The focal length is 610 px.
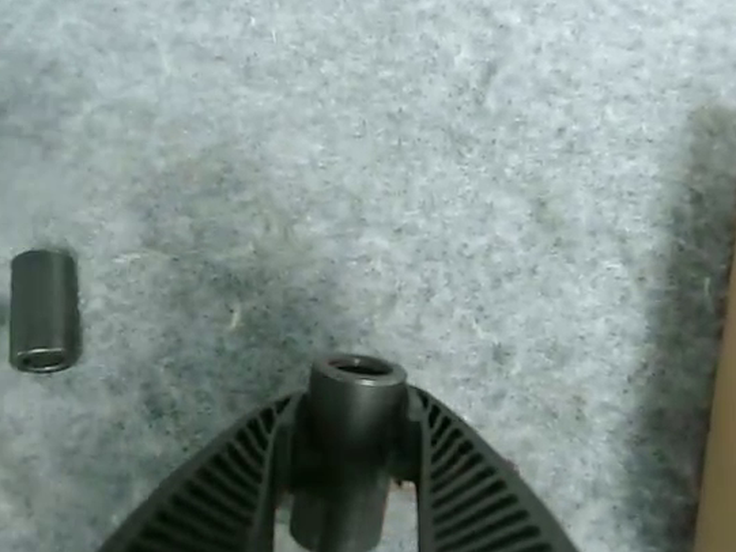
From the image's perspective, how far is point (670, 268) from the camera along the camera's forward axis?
0.193 m

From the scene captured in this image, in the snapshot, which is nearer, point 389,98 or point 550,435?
point 550,435

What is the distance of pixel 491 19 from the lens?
24.5cm

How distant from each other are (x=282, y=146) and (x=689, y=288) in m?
0.142

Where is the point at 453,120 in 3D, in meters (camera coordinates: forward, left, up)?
(0.222, -0.031, 0.056)

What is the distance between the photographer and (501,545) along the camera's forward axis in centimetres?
8.4

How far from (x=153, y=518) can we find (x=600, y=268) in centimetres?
15.4

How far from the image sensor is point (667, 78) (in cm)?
23.0

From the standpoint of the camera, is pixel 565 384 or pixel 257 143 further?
pixel 257 143

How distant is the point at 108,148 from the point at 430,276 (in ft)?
0.396

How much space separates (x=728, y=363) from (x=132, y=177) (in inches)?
7.64

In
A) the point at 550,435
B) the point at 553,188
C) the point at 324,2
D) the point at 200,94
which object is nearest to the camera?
the point at 550,435

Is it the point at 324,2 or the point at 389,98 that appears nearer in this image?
the point at 389,98

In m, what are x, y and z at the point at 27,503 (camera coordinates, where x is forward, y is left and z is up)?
(0.164, 0.090, -0.060)

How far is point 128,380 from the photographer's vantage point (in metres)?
0.179

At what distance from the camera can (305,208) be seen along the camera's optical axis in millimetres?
205

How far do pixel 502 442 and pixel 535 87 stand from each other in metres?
0.133

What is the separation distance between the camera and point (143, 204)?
0.206 meters

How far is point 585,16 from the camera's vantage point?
9.66 inches

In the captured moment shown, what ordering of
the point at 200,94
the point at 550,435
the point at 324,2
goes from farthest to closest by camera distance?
the point at 324,2, the point at 200,94, the point at 550,435

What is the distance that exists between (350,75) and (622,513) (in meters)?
0.172

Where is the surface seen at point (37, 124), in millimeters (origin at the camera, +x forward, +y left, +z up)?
(222, 117, 54)

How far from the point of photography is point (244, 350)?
0.597ft
